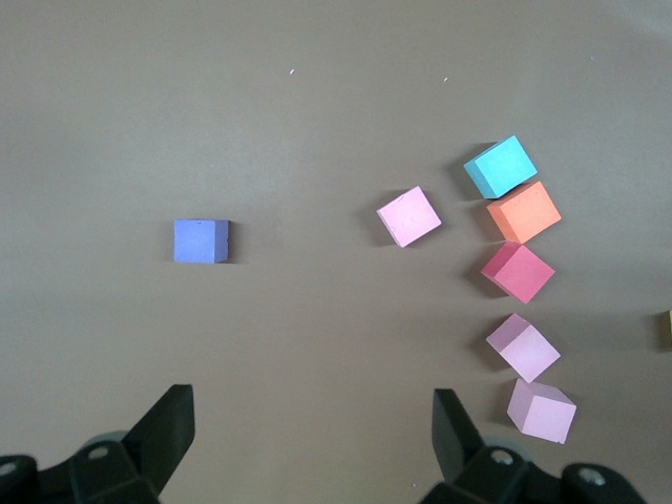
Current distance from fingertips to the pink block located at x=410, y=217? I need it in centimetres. 41.2 cm
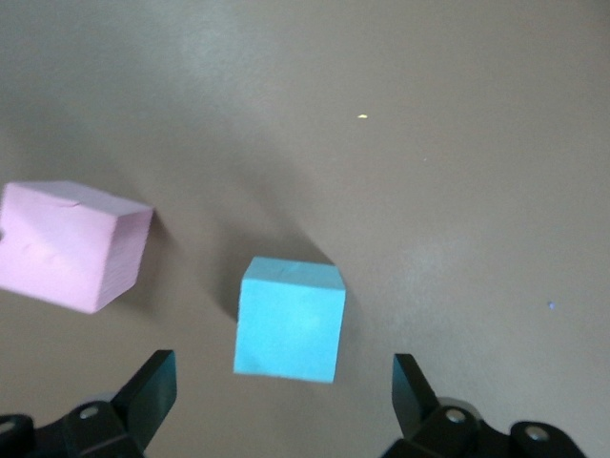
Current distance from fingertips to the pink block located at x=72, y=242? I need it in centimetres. 14.2 cm
